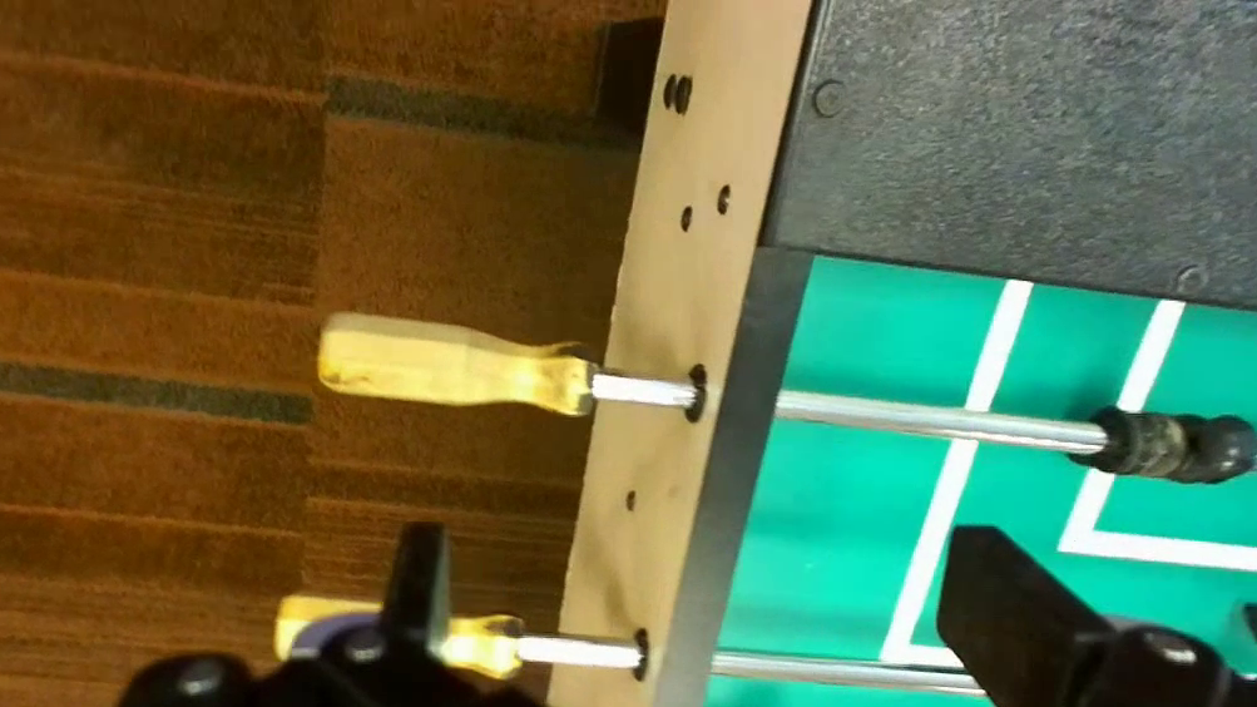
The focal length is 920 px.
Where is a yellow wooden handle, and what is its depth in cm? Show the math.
Pixel: (387, 359)
Edges: (319, 349), (589, 381)
Size in pixels = √((589 − 319)² + (381 − 349)²) = 272 px
True size ≈ 12.1 cm
Depth = focal length × true size ÷ size in pixels = 920 × 12.1 ÷ 272 = 40.9 cm
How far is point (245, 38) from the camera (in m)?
1.177
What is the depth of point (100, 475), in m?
1.443
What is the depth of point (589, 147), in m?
1.242
